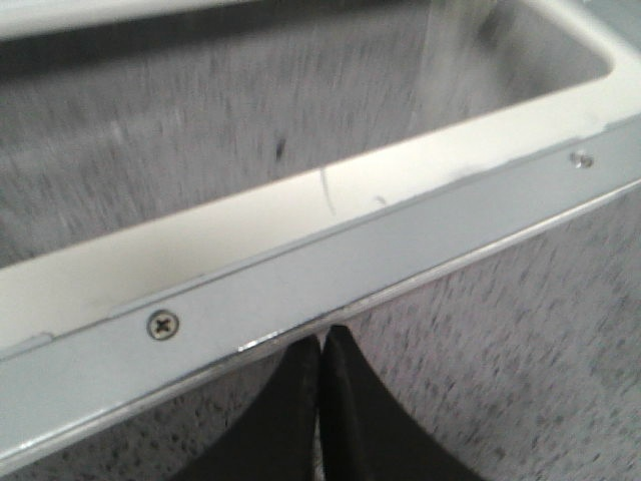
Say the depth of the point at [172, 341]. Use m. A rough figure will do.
Roughly 0.09 m from the viewpoint.
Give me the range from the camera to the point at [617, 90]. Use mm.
Looks like 149 mm.
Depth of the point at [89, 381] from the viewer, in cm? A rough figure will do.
9 cm, roughly.
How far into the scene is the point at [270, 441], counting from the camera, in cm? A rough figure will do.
Somewhere near 7 cm.
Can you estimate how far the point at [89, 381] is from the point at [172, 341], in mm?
Close to 15 mm.
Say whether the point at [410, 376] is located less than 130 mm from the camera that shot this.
no
